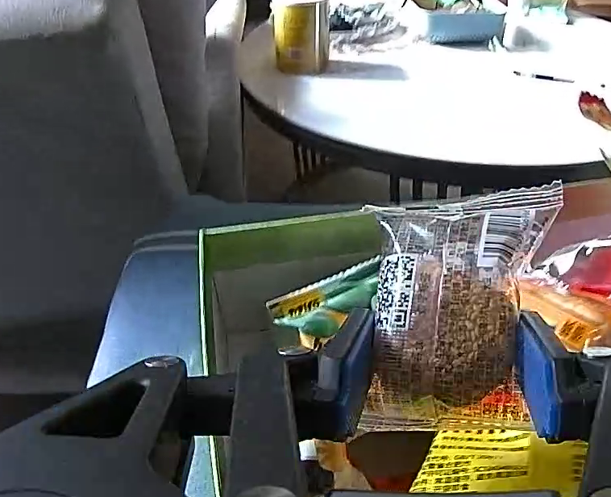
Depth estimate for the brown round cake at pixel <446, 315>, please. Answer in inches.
About 5.4 in.
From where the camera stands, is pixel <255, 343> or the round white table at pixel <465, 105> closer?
Pixel <255, 343> sits closer.
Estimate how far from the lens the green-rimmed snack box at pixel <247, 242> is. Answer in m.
Estimated at 0.285 m.
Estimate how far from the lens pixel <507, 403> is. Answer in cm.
Roughly 13.0 cm.
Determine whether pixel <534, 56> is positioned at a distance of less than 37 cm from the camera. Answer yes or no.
No.
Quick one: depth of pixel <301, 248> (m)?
It's roughly 0.292 m from the lens.
